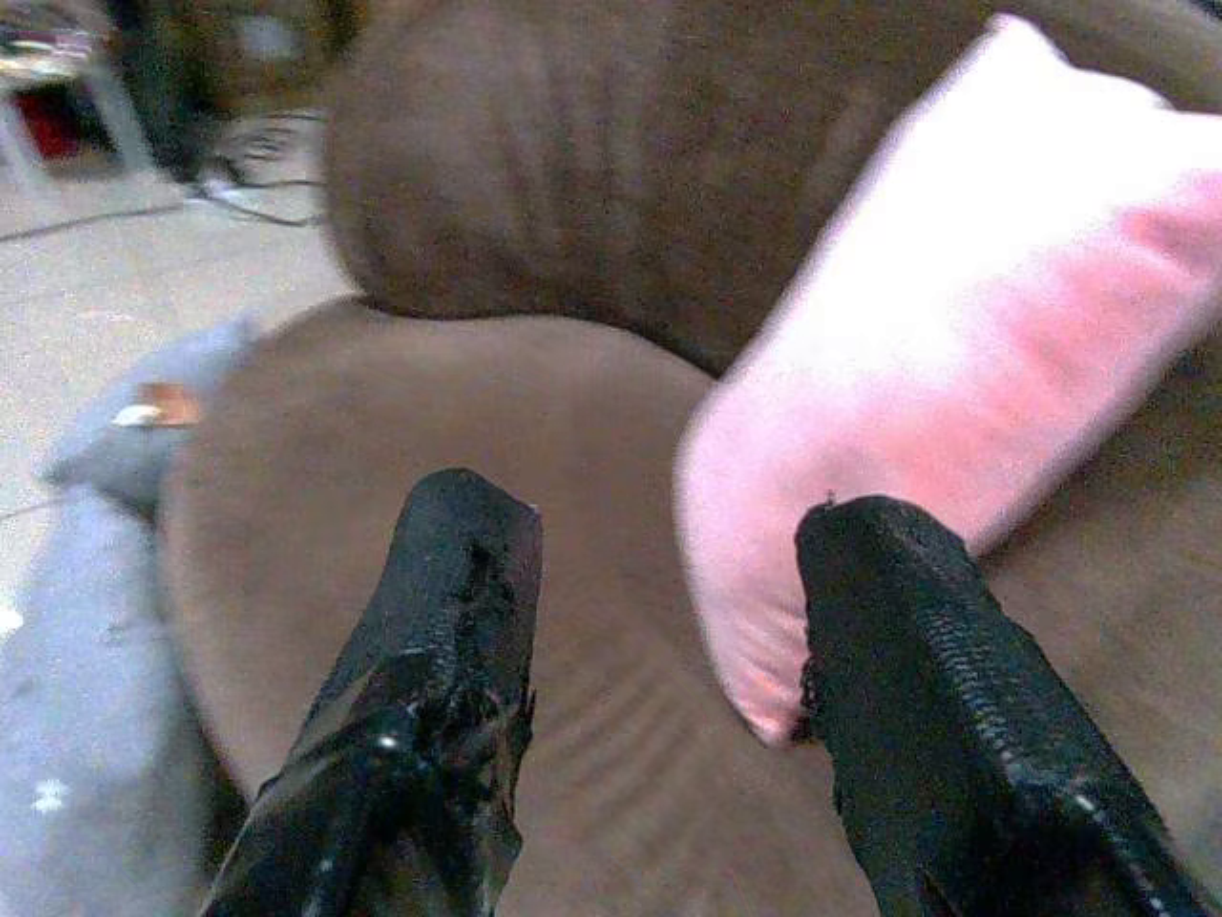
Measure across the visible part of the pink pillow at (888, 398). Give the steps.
Actual size ≈ 36.6 cm
Opposite edges: (695, 600), (1164, 111)
Apparent size = √((1164 − 695)² + (600 − 111)²) = 678 px
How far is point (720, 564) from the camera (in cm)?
49.9
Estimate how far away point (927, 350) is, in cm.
37.2
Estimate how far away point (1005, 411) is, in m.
0.357
